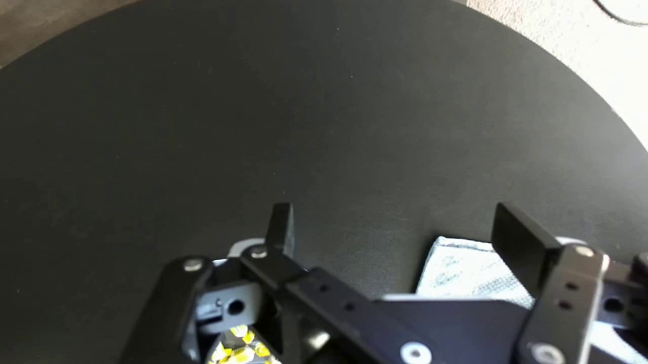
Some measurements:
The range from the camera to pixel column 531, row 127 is 42.7 centimeters.
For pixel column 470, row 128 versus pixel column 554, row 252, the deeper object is pixel column 470, row 128.
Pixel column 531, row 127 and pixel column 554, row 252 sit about 35.7 centimeters from each other.
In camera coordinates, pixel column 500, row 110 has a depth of 42.0 centimeters.
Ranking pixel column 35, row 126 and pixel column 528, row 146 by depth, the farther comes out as pixel column 528, row 146.
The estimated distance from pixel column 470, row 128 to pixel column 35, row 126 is 45.7 centimeters.
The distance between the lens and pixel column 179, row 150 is 39.3 centimeters.
